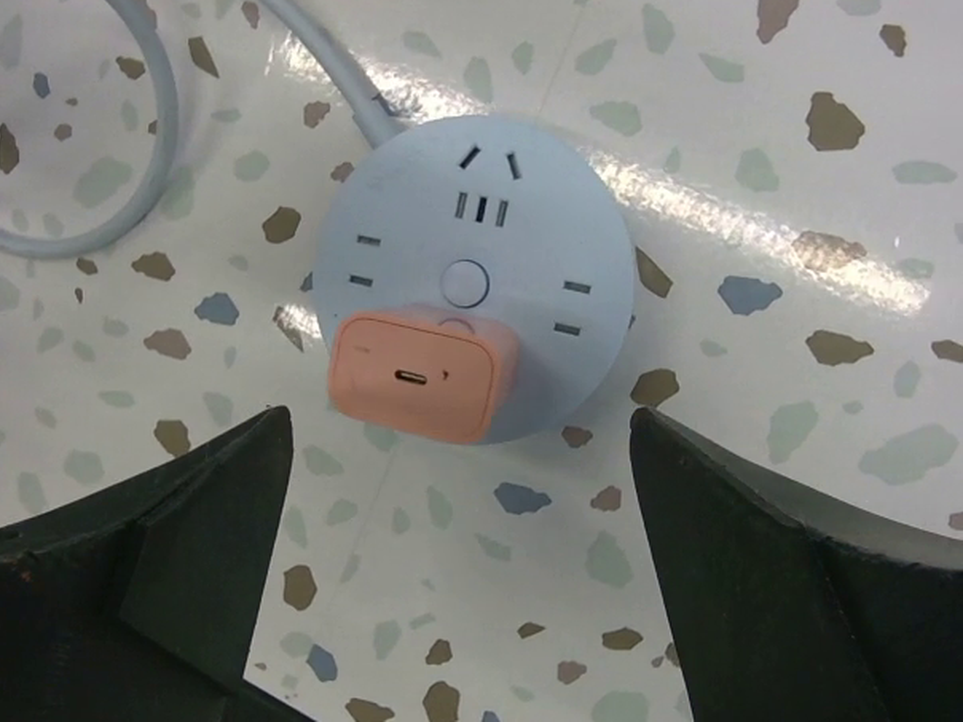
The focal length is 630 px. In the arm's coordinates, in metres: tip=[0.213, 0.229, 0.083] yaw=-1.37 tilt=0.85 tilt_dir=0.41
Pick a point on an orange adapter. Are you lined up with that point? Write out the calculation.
Orange adapter: at (426, 372)
Going straight down, the gripper lands at: (460, 423)
Error right in the image ≈ -0.008 m
Error up in the image ≈ 0.013 m
Image right, in the arm's axes = (cos(yaw), sin(yaw)) = (cos(-1.37), sin(-1.37)) = (0.199, -0.980)
Image up, in the arm's axes = (-sin(yaw), cos(yaw)) = (0.980, 0.199)
Move = error right × image right + error up × image up = -0.008 × (0.199, -0.980) + 0.013 × (0.980, 0.199) = (0.011, 0.010) m
New position = tip + move = (0.213, 0.229) + (0.011, 0.010) = (0.224, 0.239) m
Length of the move = √(0.011² + 0.010²) = 0.015 m
Lined up (within 0.02 m)? 0.015 < 0.02, so yes
